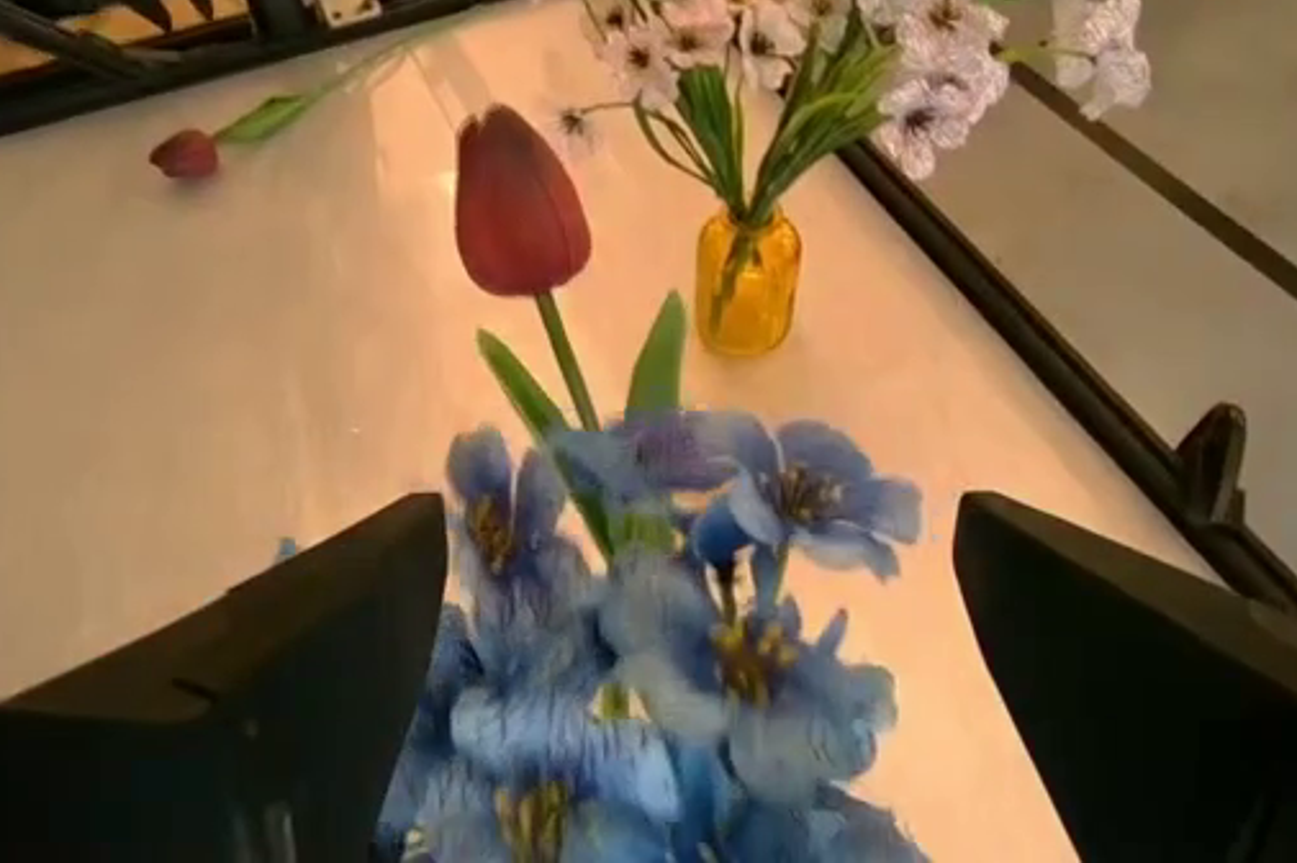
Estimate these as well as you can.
Side to side, the width of the dark red tulip at (517, 211) is about 3.1 centimetres.
The true width of the yellow vase is 5.8 centimetres.
In camera coordinates, the yellow vase has a depth of 51.2 centimetres.
Along its longest axis, the dark red tulip at (517, 211) measures 4.3 centimetres.
